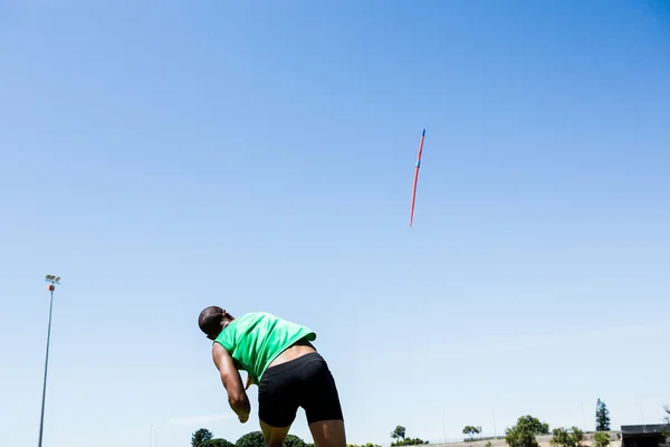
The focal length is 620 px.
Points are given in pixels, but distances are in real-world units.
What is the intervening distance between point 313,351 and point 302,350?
0.08 metres

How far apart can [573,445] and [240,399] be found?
283ft

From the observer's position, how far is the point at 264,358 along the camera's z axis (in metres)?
4.47

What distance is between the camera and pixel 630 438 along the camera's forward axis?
7469 centimetres

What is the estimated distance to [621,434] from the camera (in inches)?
2997

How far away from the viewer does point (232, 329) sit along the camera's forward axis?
15.3ft

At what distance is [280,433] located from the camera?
4539mm

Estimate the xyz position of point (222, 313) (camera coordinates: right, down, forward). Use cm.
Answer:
(-89, 71, 492)

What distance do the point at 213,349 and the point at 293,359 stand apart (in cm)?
67

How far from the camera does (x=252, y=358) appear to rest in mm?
4535

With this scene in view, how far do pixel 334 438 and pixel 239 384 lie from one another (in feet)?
2.44

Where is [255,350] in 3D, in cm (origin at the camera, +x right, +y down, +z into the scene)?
(-58, 92, 453)

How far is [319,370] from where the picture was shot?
4.24m

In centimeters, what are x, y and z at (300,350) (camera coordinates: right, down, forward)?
(-24, 90, 443)

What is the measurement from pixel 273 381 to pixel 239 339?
47 cm

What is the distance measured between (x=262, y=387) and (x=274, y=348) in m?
0.28

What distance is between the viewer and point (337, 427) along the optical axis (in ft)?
13.7

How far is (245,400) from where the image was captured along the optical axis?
420 centimetres
